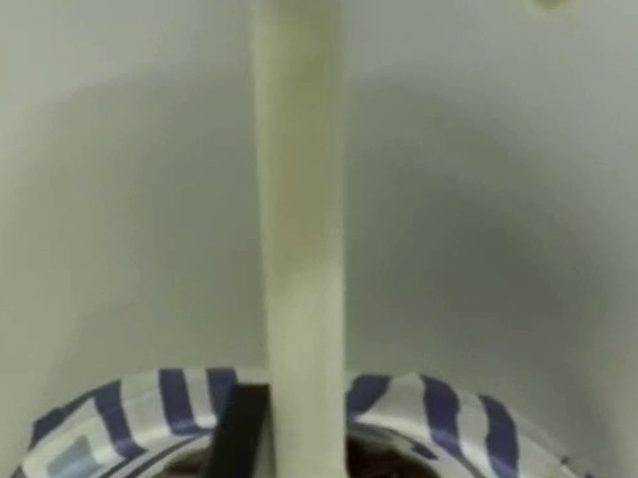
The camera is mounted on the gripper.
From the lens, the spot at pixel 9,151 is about 19.0 cm away.
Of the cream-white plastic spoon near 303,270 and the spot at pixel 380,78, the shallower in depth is the cream-white plastic spoon near 303,270.
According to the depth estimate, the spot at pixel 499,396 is 19.7 cm from the camera.
